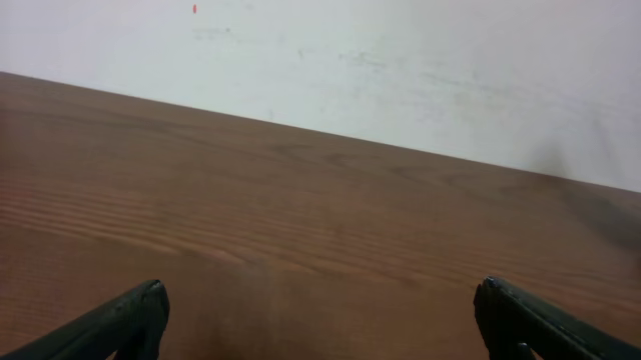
The depth of the point at (338, 124) is 60.4 centimeters.
Out of the point at (173, 197) and the point at (315, 101), the one further from the camera is the point at (315, 101).
Checking the point at (570, 149) against the point at (381, 271), the one with less depth is the point at (381, 271).
The estimated depth of the point at (609, 159) from the camera is 65.5 centimeters.
